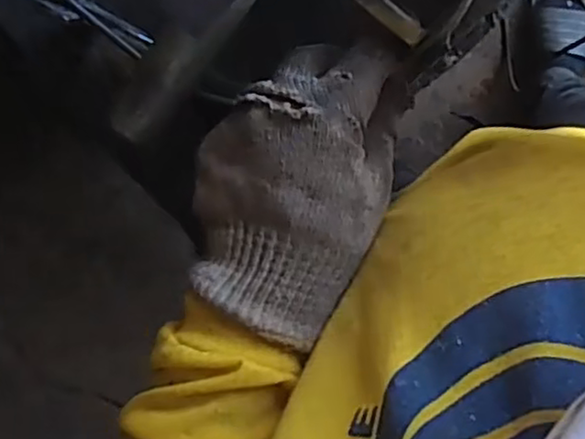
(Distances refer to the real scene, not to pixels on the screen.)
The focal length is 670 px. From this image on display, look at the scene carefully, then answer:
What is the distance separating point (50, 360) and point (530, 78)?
1193mm

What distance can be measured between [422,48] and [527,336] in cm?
17.7

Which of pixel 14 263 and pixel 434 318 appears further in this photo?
pixel 14 263

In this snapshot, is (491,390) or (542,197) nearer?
(491,390)

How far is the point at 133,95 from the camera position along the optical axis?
1.162ft

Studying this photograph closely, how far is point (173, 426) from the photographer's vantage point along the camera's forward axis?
300mm

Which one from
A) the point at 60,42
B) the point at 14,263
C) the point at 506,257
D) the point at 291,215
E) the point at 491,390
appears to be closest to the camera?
the point at 491,390

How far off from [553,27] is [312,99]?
914 millimetres

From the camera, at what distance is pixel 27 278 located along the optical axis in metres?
1.50

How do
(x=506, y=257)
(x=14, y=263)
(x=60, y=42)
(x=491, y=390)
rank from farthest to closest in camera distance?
(x=14, y=263), (x=60, y=42), (x=506, y=257), (x=491, y=390)

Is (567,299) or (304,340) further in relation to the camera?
(304,340)

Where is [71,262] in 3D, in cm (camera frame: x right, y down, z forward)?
(-48.2, 8.6, 151.2)

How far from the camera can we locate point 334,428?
0.26 meters

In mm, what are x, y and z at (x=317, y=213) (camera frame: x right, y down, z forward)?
(11, -4, 295)

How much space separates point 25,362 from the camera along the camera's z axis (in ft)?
5.15

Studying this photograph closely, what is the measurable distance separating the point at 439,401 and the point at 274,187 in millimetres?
112

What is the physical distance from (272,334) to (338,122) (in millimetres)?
95

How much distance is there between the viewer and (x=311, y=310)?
305 millimetres

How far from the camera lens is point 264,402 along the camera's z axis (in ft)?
0.99

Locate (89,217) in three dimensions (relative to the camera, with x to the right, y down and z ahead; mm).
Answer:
(-443, -11, 1492)

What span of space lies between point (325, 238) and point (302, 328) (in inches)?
1.58

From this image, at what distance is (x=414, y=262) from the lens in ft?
0.94

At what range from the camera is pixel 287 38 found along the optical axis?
400 mm
